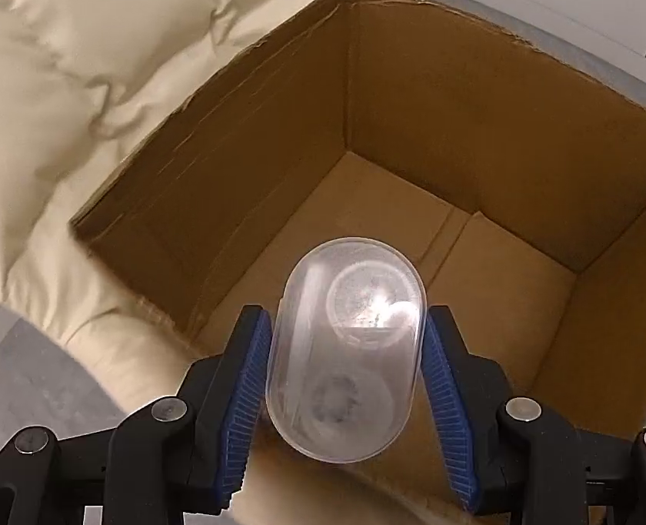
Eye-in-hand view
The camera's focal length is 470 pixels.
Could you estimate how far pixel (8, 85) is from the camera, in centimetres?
27.3
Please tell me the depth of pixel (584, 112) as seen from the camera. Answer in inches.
11.2
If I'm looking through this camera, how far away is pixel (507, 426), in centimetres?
7.2
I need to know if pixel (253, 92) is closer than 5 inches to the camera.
No.
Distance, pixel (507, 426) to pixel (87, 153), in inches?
15.0
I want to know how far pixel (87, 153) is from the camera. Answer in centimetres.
35.4
